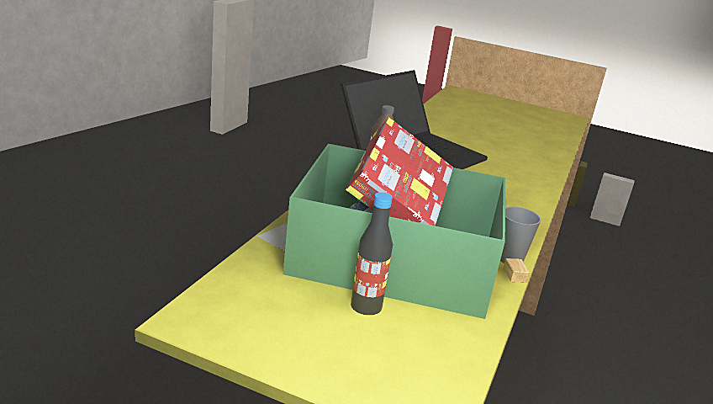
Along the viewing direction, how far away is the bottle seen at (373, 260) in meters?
1.18 m

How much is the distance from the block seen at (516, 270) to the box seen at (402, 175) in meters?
0.33 m

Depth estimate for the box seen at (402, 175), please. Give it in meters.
1.29 m

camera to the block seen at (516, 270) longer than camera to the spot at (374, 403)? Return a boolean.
true

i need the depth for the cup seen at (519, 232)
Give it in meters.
1.41 m

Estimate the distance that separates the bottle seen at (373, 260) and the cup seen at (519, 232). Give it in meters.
0.39 m

